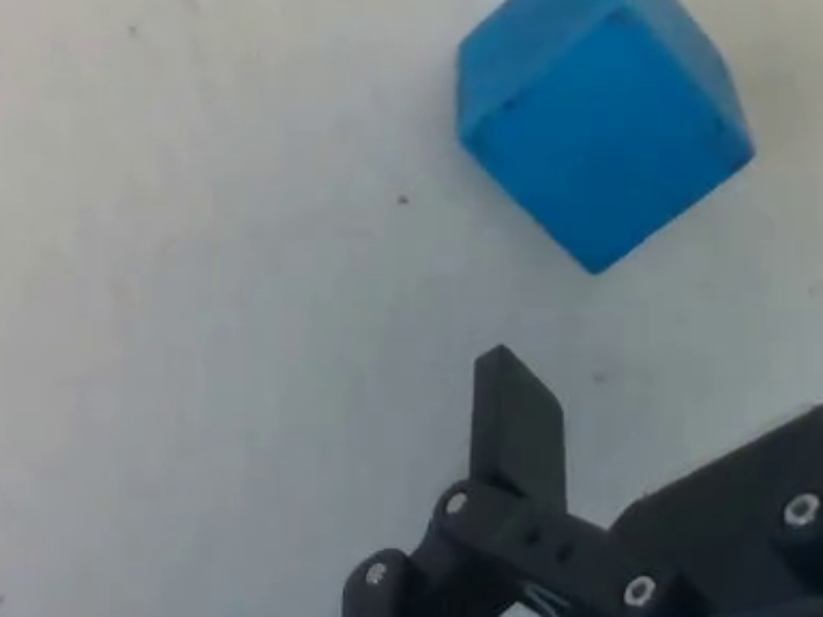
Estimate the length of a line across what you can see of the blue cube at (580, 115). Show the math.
True size ≈ 6.2 cm
Opposite edges: (498, 181), (696, 23)
Size in the image = √((696 - 498)² + (181 - 23)²) = 253 px
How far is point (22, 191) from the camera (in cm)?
34.7
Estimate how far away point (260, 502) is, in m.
0.422
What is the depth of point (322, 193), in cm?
35.1
